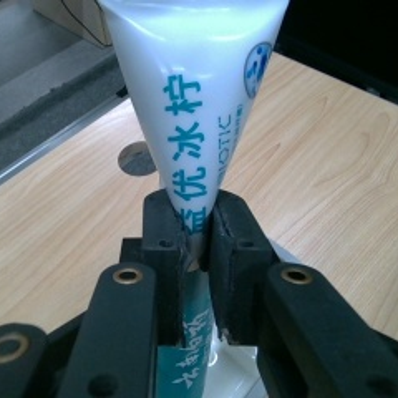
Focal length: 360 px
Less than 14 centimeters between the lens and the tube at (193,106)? yes
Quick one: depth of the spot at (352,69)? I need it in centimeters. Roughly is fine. 135 centimeters
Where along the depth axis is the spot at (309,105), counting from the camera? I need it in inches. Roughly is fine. 17 inches
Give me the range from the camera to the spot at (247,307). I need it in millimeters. 82 millimeters
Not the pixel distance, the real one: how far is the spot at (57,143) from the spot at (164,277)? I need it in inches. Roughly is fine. 48 inches
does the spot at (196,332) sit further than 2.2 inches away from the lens yes
